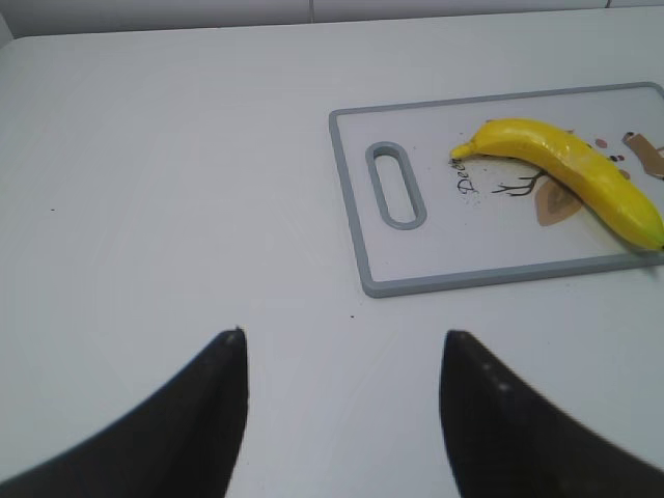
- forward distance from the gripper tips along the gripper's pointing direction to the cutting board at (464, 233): 0.301 m
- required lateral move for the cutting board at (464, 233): right
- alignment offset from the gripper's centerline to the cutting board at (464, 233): right: 0.105 m and down: 0.077 m
